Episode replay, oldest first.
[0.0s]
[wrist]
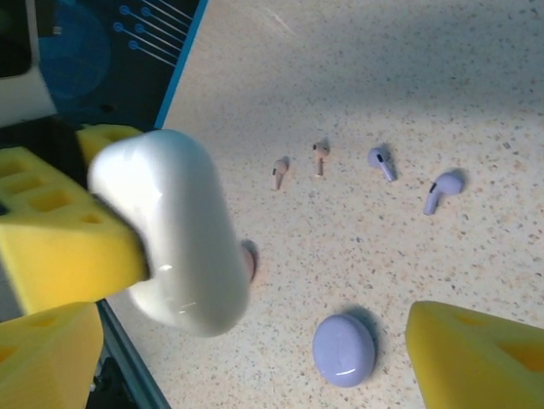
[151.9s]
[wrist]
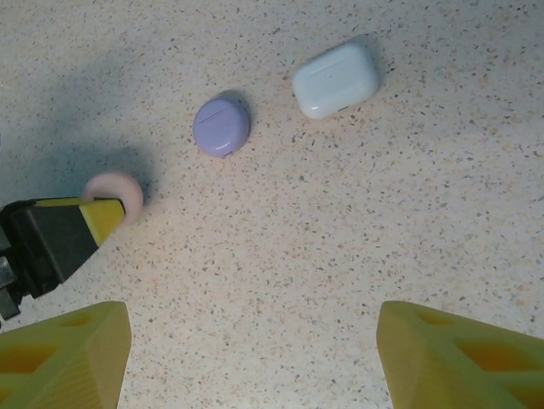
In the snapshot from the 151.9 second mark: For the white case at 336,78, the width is 6.0 cm.
